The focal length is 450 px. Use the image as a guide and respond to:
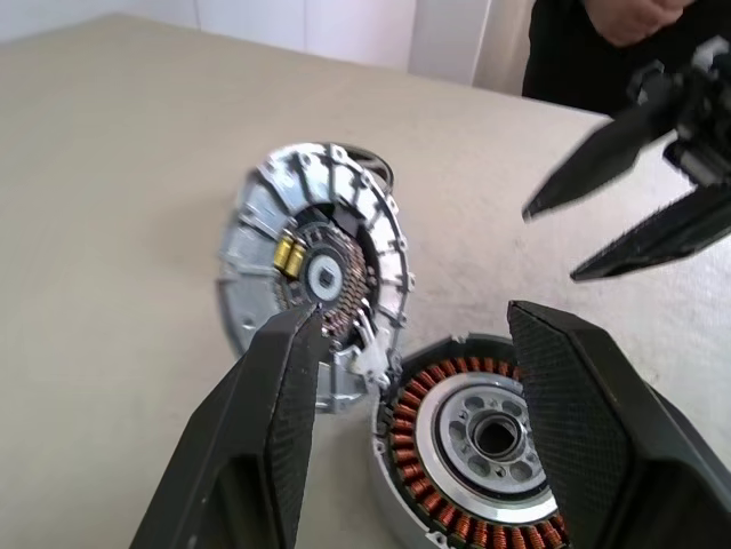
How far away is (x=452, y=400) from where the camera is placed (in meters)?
0.171

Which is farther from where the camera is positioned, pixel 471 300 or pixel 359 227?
pixel 471 300

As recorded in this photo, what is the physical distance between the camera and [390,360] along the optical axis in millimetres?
172

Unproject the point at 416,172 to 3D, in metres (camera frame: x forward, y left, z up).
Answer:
(0.343, -0.039, 0.079)

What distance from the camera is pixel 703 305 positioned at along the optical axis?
0.259 meters

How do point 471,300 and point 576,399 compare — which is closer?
point 576,399

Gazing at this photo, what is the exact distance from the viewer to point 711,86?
0.161 m

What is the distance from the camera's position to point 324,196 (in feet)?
0.504

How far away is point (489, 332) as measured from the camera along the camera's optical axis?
0.765 feet

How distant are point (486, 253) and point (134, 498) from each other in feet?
0.718

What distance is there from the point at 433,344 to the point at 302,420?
0.110m

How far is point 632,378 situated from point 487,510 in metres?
0.098

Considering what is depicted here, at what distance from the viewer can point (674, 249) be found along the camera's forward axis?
5.87 inches

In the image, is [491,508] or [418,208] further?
[418,208]

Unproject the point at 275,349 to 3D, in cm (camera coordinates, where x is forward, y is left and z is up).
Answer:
(7.7, 1.5, -1.3)

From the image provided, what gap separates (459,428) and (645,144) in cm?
13.5

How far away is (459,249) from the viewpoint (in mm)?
280

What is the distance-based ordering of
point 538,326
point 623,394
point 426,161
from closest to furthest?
point 623,394 → point 538,326 → point 426,161

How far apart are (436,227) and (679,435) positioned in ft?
0.787

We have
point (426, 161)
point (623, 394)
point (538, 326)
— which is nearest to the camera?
point (623, 394)

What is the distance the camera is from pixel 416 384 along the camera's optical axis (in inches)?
7.05

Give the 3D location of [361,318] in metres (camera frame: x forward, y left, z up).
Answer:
(0.169, 0.001, -0.016)
